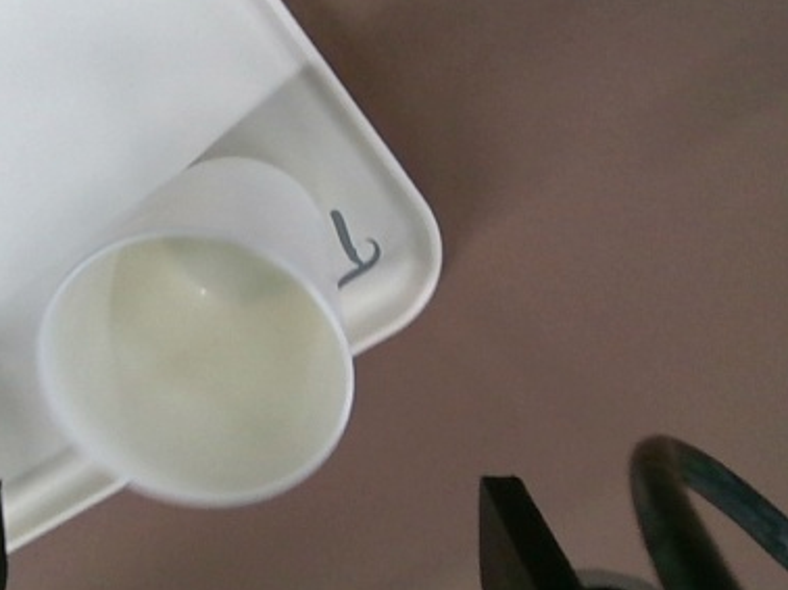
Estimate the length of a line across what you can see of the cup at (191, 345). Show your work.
True size ≈ 8.7 cm
Edges: (164, 189), (219, 505)
Apparent size = √((219 − 164)² + (505 − 189)²) = 321 px
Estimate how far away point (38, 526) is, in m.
0.315
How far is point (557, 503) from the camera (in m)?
0.306
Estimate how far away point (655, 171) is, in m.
0.255
